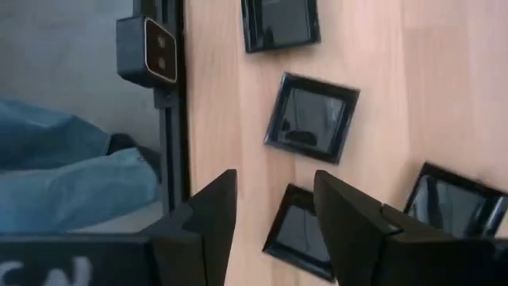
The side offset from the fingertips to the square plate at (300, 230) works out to 1.1 inches right.
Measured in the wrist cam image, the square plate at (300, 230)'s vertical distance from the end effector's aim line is 3.4 inches down.
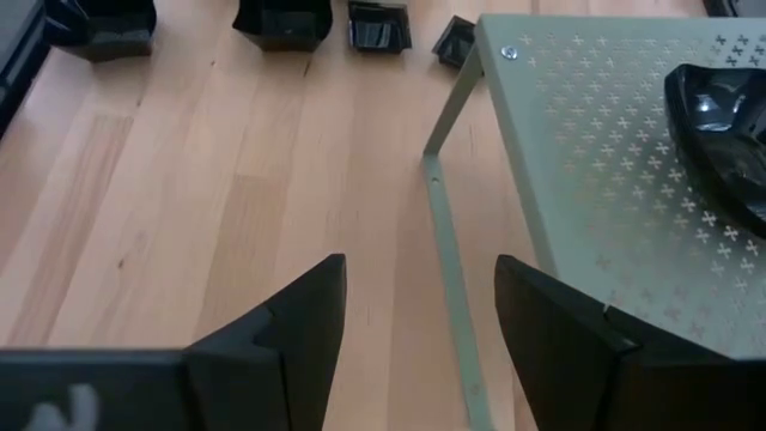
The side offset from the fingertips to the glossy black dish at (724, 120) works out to 5.9 inches right.
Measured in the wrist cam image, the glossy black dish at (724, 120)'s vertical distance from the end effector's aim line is 1.3 inches up.
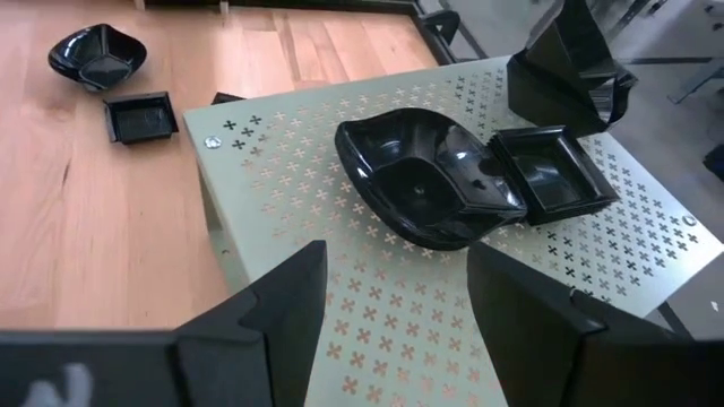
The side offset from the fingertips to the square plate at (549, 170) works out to 4.5 inches right.
